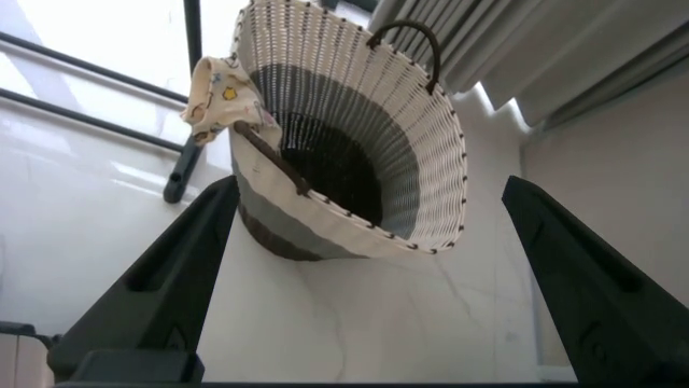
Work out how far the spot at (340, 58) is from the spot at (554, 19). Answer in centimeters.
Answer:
Approximately 81.1 cm.
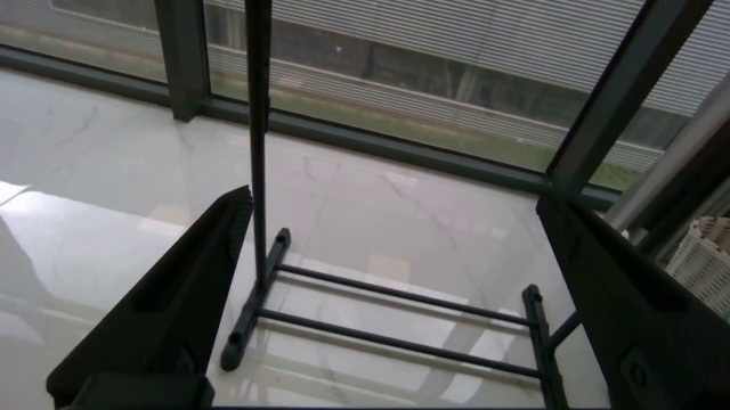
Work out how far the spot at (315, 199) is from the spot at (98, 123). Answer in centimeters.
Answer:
Approximately 84.8 cm.
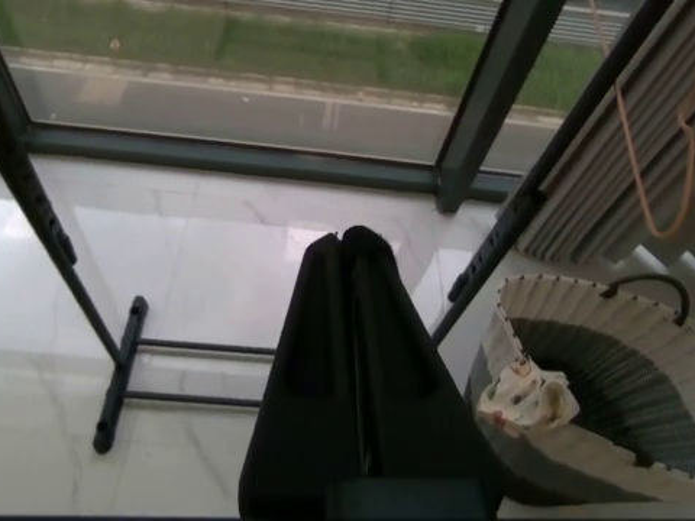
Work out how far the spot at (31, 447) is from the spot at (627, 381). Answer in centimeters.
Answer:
Approximately 138.3 cm.
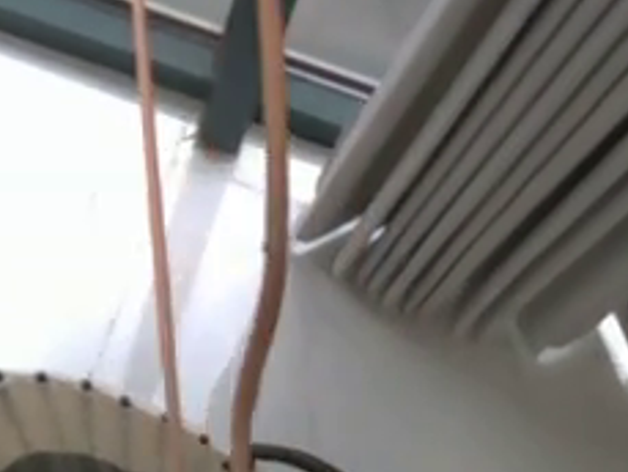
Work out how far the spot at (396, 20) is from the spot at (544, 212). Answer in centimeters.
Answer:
Approximately 33.7 cm.
